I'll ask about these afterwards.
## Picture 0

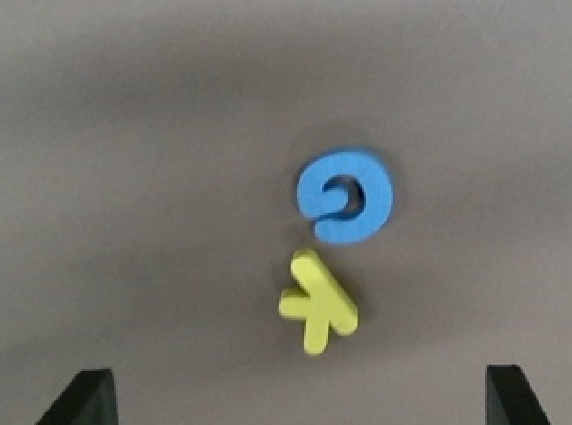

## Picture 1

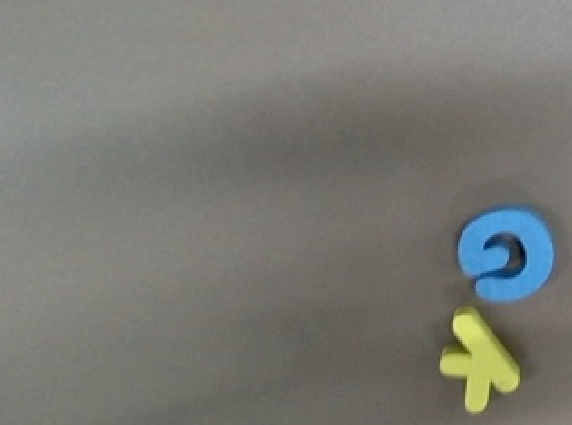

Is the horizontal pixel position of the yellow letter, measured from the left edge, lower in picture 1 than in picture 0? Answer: no
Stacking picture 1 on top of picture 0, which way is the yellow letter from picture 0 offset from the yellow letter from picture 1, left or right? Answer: left
